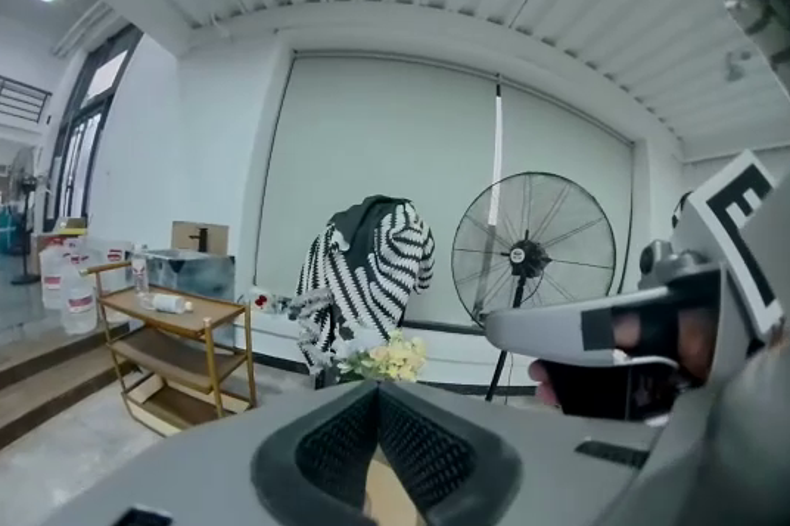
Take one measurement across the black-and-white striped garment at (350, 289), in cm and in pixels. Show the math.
Real span ~ 83.9 cm
Edge pixels: (302, 352), (414, 208)
Span in pixels = sqrt((414 - 302)**2 + (352 - 208)**2) = 182 px
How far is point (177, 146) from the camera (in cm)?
132.0
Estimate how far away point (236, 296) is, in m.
1.438
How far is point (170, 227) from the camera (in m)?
1.392
